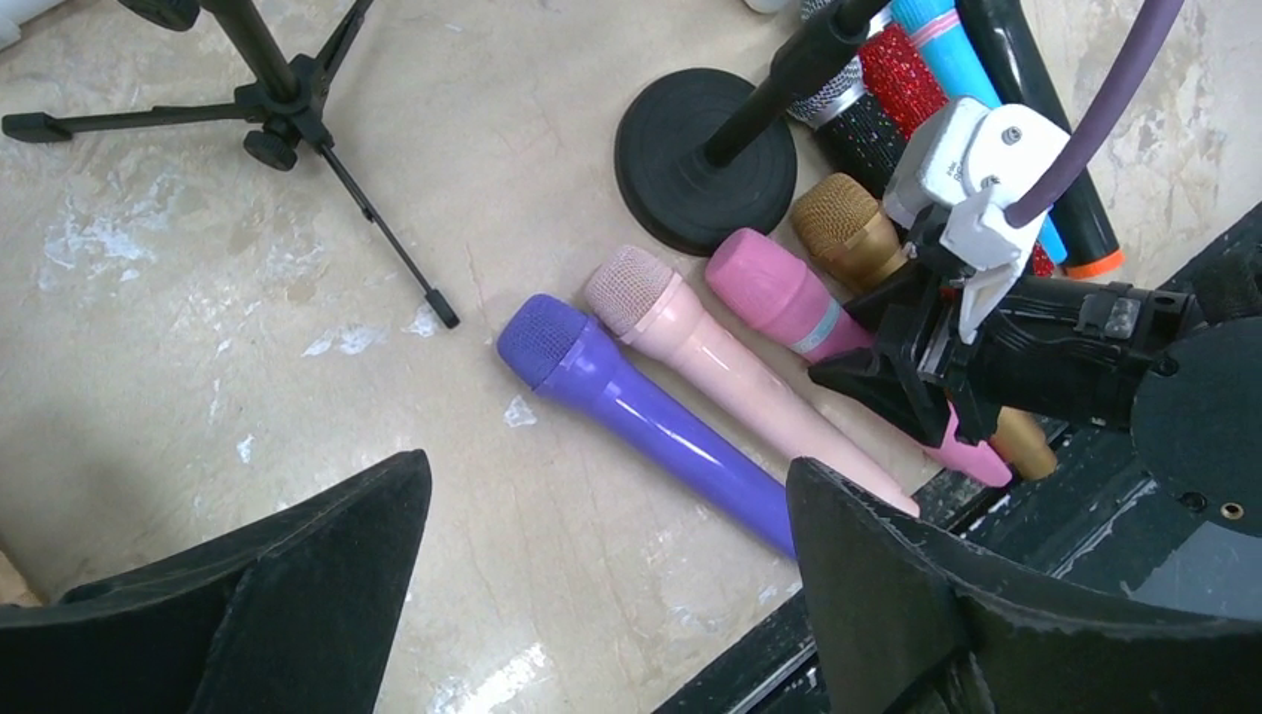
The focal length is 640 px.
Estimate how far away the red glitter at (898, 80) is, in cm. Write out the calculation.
Real size ≈ 3.5 cm
Opposite edges: (877, 97), (923, 61)
Size in the image = √((923 − 877)² + (97 − 61)²) = 58 px
Depth = focal length × real size / size in the image = 640 × 3.5 / 58 = 38.6 cm
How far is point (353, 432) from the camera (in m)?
0.325
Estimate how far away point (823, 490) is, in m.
0.119
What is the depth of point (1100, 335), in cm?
22.8
